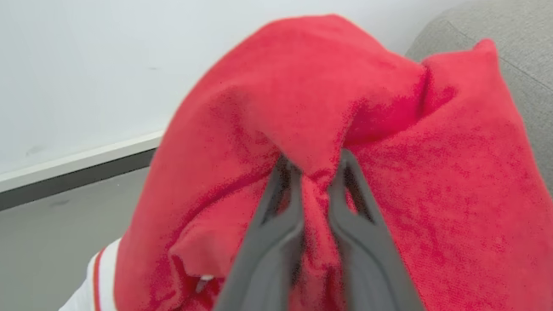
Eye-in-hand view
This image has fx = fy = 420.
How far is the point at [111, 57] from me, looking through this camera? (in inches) About 25.3 in from the camera.
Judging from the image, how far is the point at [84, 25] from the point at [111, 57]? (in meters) Just about 0.062 m.
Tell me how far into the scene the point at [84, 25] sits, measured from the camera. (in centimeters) Maybe 59.4 cm.
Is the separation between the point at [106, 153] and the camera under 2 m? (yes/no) Yes.
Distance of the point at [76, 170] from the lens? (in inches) Roughly 29.1 in.
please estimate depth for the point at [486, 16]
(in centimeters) About 53.2 cm from the camera.
